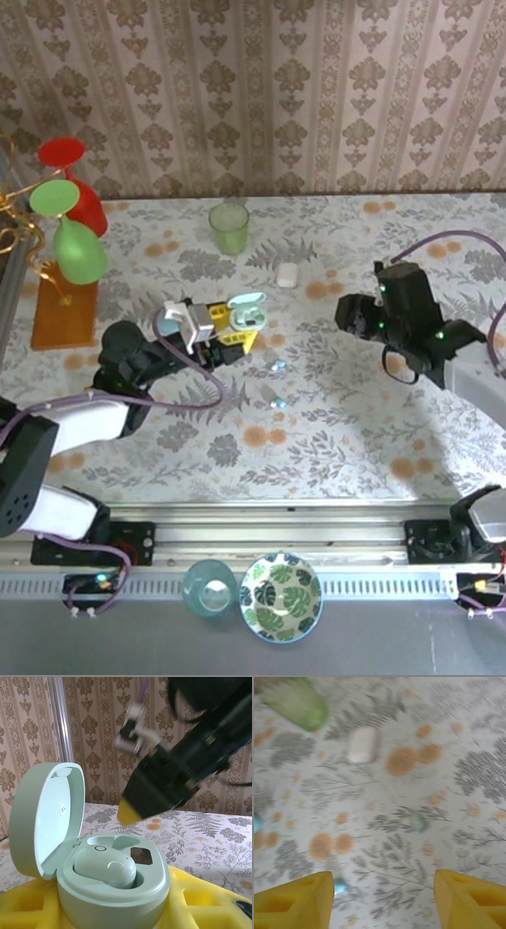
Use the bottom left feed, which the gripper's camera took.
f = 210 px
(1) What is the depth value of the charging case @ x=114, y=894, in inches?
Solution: 2.2
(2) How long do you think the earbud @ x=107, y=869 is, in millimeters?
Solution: 21
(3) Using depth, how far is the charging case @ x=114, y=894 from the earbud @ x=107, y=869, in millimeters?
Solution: 9
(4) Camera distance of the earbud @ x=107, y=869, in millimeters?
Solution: 64
